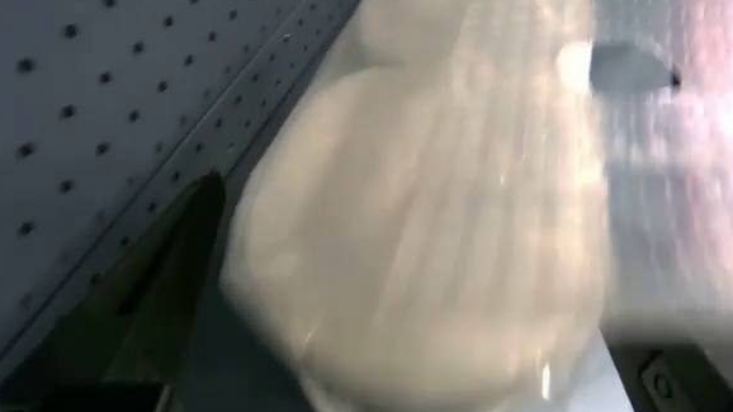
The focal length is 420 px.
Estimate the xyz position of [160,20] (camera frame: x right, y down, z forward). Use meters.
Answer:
(-0.118, -0.106, 0.235)

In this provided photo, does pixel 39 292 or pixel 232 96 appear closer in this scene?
pixel 39 292

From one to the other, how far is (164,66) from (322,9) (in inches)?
7.30

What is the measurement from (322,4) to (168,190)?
0.747 ft

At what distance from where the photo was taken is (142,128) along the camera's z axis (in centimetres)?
23.8

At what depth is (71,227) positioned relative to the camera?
0.209m

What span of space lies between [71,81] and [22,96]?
2.3 centimetres

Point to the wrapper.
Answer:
(436, 226)

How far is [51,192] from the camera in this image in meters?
0.198

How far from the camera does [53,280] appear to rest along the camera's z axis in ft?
0.672

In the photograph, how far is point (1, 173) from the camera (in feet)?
0.584

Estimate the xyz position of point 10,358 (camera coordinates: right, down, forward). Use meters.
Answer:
(-0.169, 0.072, 0.193)

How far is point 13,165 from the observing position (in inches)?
7.15

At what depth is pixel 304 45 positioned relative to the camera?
0.364 meters

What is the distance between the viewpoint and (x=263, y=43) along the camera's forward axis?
0.318 m

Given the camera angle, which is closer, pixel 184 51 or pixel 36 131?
pixel 36 131

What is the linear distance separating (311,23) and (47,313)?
0.962ft

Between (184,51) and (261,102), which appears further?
(261,102)
